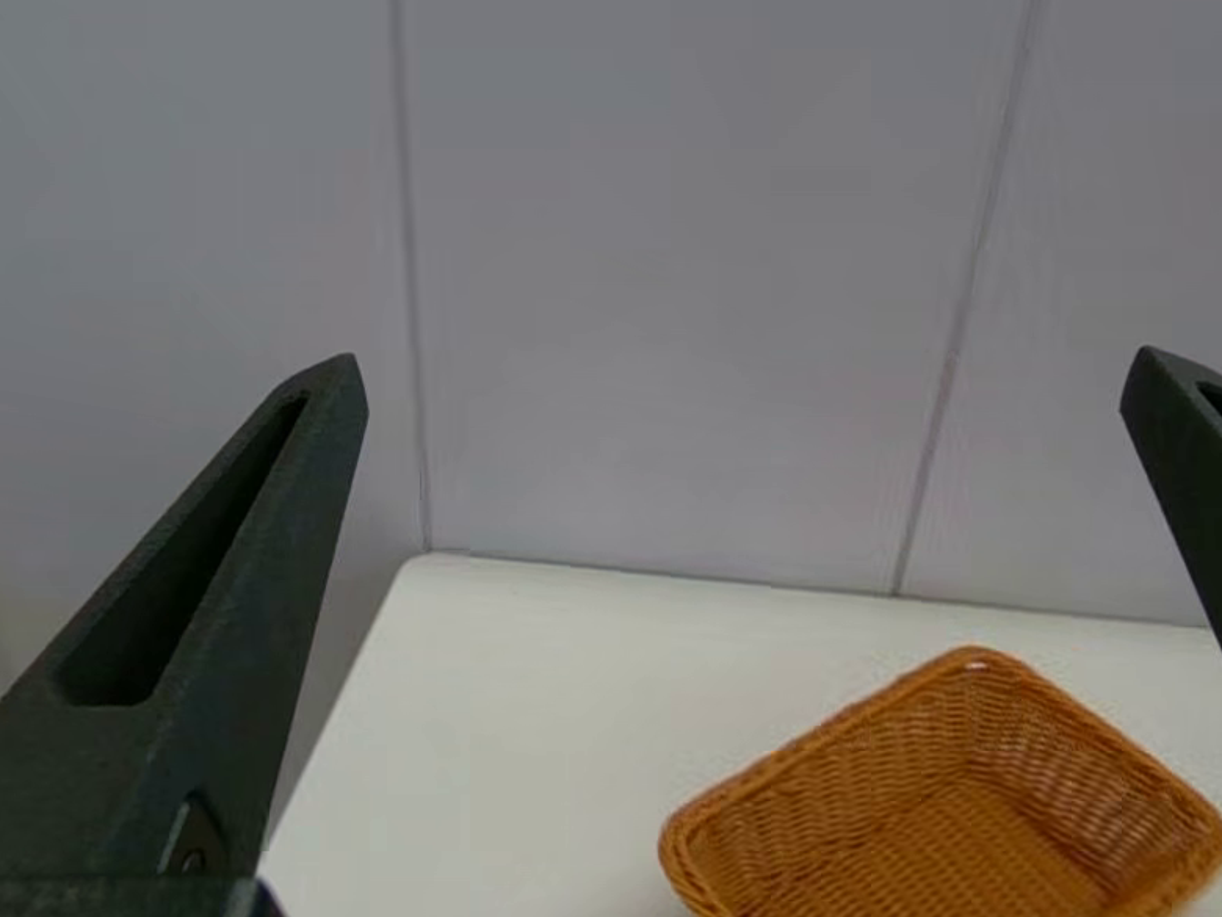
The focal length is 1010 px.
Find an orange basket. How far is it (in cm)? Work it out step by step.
Pixel: (959, 825)
Opposite edges: (685, 806), (1201, 796)
Size in the image = sqrt((1201 - 685)**2 + (806 - 796)**2) = 516 px
Actual size ~ 30.1 cm
Distance from the camera = focal length * actual size / size in the image = 1010 * 30.1 / 516 = 58.9 cm
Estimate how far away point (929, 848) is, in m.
0.635
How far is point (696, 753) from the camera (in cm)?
69.6
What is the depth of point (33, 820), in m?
0.064
